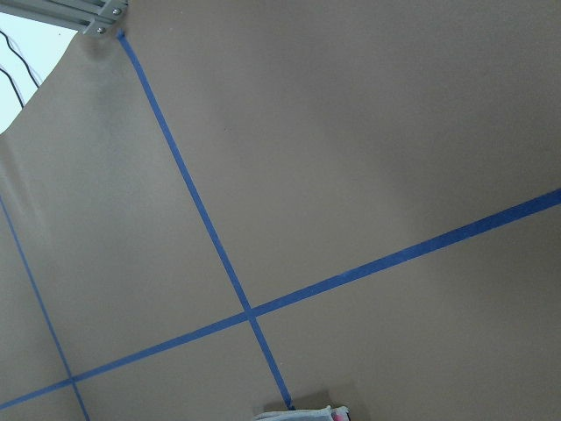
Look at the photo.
Tell me how far into the scene point (222, 32) sits, measured from the camera.
(a) 820 mm (b) 201 mm (c) 406 mm
-> c
Tell me how far into the scene point (262, 21) sits, measured from the camera.
(a) 743 mm (b) 196 mm (c) 382 mm
-> c
Tell me how far into the scene point (20, 97) sits, measured from the camera.
(a) 792 mm (b) 1662 mm (c) 3486 mm
-> a
Tell me how far into the scene point (510, 60) sits, measured from the camera.
(a) 287 mm (b) 150 mm (c) 78 mm (d) 552 mm
-> a
Tell me how far into the scene point (412, 320) sits, measured from the camera.
(a) 498 mm (b) 173 mm (c) 350 mm (d) 246 mm
-> c
Tell me how far into the scene point (324, 162) sits, measured from the camera.
(a) 371 mm (b) 642 mm
-> a
What depth does the camera see point (24, 190) at?
(a) 1097 mm (b) 631 mm (c) 1904 mm
-> b
Straight-line distance, point (510, 60) to point (324, 162)?
(a) 75 mm (b) 162 mm
-> b
